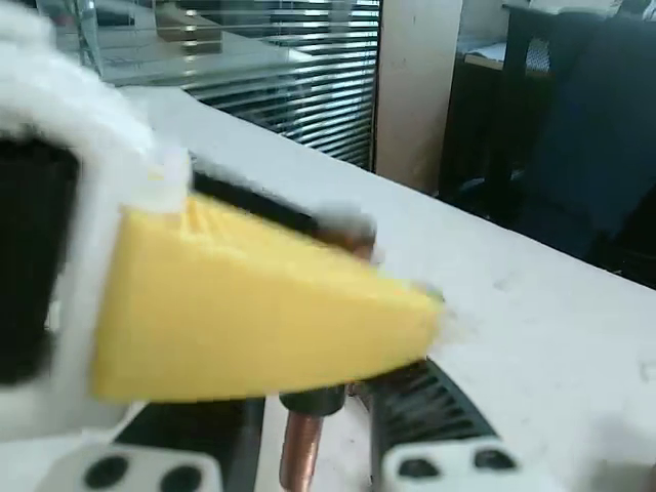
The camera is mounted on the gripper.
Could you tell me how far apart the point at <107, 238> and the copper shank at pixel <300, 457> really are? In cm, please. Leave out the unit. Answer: 9.5
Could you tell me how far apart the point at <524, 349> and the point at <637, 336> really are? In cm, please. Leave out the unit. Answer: 10.2
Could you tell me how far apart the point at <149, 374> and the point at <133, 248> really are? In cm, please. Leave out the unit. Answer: 2.0
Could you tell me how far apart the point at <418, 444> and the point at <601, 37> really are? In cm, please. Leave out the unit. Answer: 62.0
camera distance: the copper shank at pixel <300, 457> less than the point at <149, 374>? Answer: no
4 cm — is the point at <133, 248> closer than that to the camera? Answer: no
